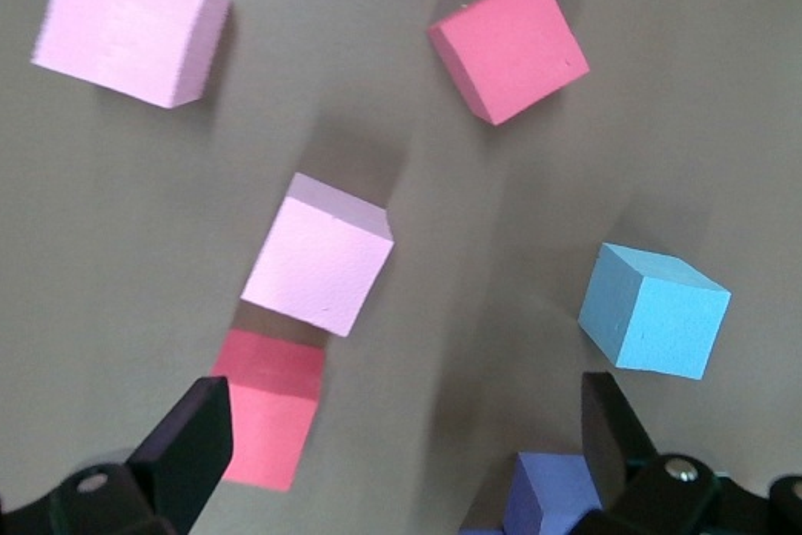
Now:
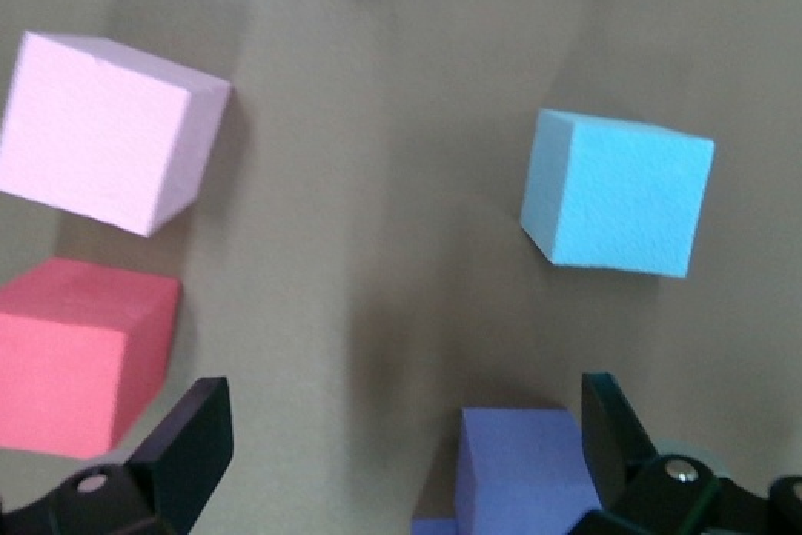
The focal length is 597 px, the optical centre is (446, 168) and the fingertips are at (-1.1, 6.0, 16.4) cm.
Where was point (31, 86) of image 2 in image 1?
[285, 233]
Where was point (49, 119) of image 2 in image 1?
[293, 255]
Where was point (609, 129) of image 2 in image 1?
[665, 281]
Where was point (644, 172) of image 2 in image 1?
[684, 310]
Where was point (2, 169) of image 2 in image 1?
[252, 287]
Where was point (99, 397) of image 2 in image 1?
[292, 446]
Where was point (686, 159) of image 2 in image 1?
[711, 303]
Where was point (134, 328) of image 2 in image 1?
[316, 397]
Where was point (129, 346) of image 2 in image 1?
[313, 410]
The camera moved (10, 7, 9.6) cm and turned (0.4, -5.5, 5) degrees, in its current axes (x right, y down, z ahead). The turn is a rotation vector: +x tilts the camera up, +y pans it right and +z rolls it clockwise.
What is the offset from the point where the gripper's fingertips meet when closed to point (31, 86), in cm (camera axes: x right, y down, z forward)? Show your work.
Same point in image 1: (285, 233)
Lens distortion: small
With the camera's turn undone = (285, 233) rotated by (-0.4, 5.5, -5) degrees = (351, 247)
Disparity in x = 351 − 31 = 320 px
Pixels from centre = 351 − 446 = -95 px
Depth = (focal length × move right − pixels from centre × move ahead) / disparity = (597 × 10 − (-95) × 9.6) / 320 = (5970 − (-912)) / 320 = 6882 / 320 = 21.5 cm
Right of the camera ≈ -15.1 cm
Down from the camera ≈ -3.0 cm
From the fingertips = (right, down, depth) − fingertips = (-15.1, -3.0, 21.5) − (-1.1, 6.0, 16.4) = (-14.0, -9.0, 5.1) cm
If I closed now, would that point be between the fingertips? no
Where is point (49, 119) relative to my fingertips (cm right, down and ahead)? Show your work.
Same point in image 1: (293, 255)
Lens distortion: small
With the camera's turn undone = (293, 255) rotated by (-0.4, 5.5, -5) degrees = (361, 268)
Disparity in x = 361 − 49 = 312 px
Pixels from centre = 361 − 446 = -85 px
Depth = (focal length × move right − pixels from centre × move ahead) / disparity = (597 × 10 − (-85) × 9.6) / 312 = (5970 − (-816)) / 312 = 6786 / 312 = 21.8 cm
Right of the camera ≈ -14.7 cm
Down from the camera ≈ -1.8 cm
From the fingertips = (right, down, depth) − fingertips = (-14.7, -1.8, 21.8) − (-1.1, 6.0, 16.4) = (-13.6, -7.8, 5.4) cm
If I closed now, would that point be between the fingertips? no
